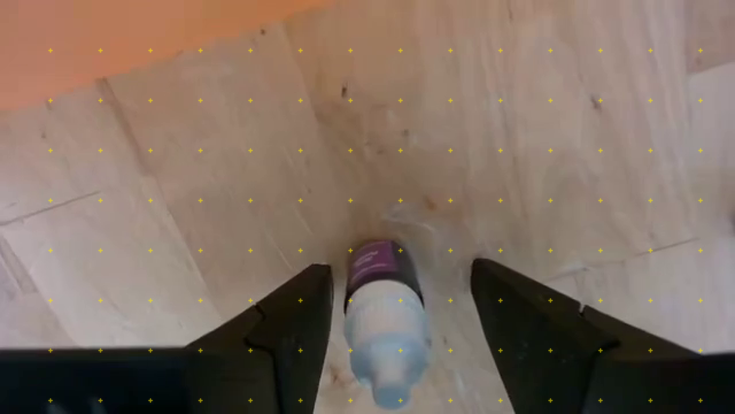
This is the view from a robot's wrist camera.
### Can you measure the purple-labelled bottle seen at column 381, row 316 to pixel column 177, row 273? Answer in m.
0.062 m

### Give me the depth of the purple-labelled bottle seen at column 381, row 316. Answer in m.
0.073 m

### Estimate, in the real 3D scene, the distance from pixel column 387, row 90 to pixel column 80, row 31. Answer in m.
0.071 m

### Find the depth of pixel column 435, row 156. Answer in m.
0.093 m

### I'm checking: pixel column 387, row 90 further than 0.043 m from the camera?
Yes

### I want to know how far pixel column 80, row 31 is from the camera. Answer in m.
0.084 m

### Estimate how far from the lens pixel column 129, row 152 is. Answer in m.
0.092 m

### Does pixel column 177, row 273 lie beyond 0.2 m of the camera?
No

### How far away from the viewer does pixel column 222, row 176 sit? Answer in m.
0.094 m

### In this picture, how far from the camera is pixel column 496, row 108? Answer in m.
0.090 m

